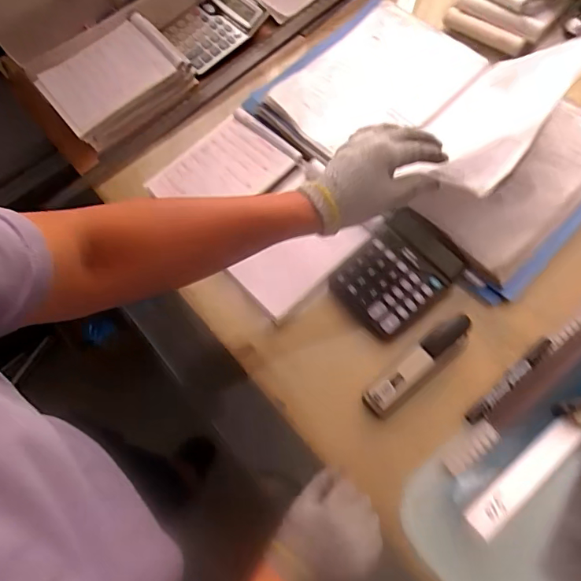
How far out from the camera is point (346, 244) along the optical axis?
2.027ft

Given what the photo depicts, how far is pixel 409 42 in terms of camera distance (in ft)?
2.478

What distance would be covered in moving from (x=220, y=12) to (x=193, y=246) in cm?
52.0

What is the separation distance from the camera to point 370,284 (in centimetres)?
60.0

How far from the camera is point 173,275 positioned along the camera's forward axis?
432 millimetres

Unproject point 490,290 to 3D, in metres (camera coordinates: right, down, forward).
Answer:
(0.251, 0.000, 0.599)

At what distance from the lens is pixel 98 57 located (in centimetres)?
71.6

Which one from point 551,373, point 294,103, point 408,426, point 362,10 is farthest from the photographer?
point 362,10

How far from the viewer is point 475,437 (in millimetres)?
536

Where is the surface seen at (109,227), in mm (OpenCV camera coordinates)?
(-149, -52, 390)

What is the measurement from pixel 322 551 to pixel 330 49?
27.57 inches

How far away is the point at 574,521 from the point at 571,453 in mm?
68

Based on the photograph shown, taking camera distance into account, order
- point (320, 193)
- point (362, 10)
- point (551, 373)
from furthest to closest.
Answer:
point (362, 10) → point (551, 373) → point (320, 193)

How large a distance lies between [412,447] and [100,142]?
618 mm

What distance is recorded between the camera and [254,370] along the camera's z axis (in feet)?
1.986

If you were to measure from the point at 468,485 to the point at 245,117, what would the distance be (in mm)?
556

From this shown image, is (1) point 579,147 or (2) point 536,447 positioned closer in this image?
(2) point 536,447

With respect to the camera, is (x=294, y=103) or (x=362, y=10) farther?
(x=362, y=10)

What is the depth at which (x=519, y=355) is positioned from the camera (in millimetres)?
585

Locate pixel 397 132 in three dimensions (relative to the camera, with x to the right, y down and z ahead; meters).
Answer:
(0.106, -0.156, 0.469)

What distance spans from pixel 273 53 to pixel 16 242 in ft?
1.996

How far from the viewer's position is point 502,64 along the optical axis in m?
0.704

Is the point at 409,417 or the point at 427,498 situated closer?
the point at 427,498
